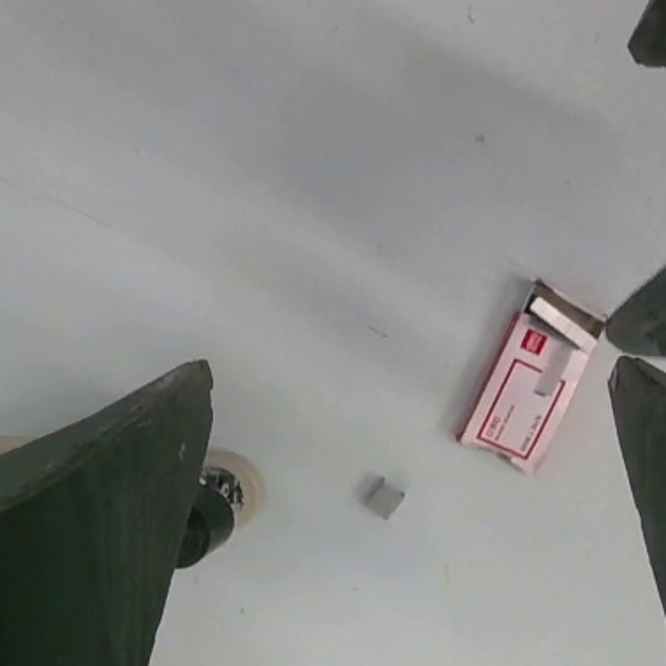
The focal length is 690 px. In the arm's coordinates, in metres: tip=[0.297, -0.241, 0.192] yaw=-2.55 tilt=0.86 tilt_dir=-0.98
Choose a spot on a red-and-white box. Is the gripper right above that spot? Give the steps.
Red-and-white box: pixel (554, 335)
Spot straight below the gripper: (414, 298)
Offset right in the picture ≈ 0.066 m
Offset up in the picture ≈ -0.018 m
Picture right, in the arm's axes = (cos(yaw), sin(yaw)) = (cos(-2.55), sin(-2.55)) = (-0.830, -0.558)
Picture up, in the arm's axes = (-sin(yaw), cos(yaw)) = (0.558, -0.830)
Move = offset right × picture right + offset up × picture up = 0.066 × (-0.830, -0.558) + (-0.018) × (0.558, -0.830) = (-0.065, -0.022) m
Target = tip + move = (0.297, -0.241) + (-0.065, -0.022) = (0.232, -0.263) m
Distance to move = √((-0.065)² + (-0.022)²) = 0.069 m
Lined up (within 0.02 m)? 0.069 ≥ 0.02, so no
